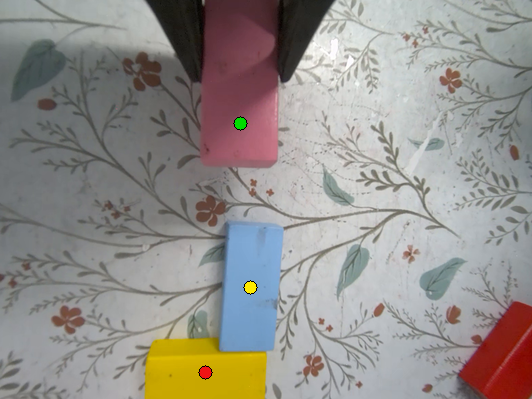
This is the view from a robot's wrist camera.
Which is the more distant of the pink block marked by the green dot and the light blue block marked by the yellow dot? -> the light blue block
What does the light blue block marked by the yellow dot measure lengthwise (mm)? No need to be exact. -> 62 millimeters
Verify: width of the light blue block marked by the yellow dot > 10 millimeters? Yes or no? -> yes
